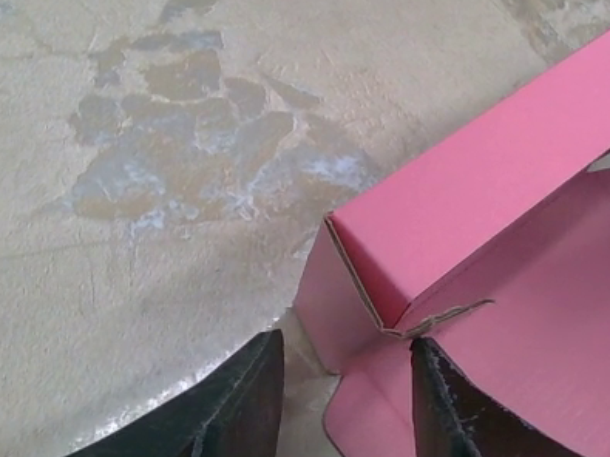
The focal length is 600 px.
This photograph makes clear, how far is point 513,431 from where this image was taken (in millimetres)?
84

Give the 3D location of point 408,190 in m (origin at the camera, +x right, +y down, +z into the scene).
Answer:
(0.021, -0.007, 0.118)

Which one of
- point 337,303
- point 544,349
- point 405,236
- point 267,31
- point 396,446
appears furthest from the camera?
point 267,31

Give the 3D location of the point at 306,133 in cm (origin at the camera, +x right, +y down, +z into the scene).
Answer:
(0.1, -3.5, 22.5)

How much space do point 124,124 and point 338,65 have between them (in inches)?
3.48

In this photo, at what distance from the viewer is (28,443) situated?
155 millimetres

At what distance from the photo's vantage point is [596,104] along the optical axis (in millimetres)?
127

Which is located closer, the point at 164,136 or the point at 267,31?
the point at 164,136

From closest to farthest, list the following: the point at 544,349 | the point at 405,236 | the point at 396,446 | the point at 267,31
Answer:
the point at 405,236
the point at 396,446
the point at 544,349
the point at 267,31

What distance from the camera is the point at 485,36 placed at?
0.282 metres

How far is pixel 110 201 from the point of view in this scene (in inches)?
7.53

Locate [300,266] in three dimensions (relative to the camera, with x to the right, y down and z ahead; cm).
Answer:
(-0.1, 1.2, 19.9)

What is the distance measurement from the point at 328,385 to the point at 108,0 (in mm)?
156

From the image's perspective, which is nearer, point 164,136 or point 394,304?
point 394,304

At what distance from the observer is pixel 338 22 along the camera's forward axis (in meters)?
0.257

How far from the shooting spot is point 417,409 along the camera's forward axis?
0.124m

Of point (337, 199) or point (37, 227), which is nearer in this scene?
point (37, 227)

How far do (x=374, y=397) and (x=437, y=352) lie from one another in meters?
0.063

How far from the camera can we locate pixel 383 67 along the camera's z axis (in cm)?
25.2

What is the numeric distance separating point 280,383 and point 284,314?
0.169ft

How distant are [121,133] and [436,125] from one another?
0.397 feet

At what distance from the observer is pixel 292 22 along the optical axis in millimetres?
249
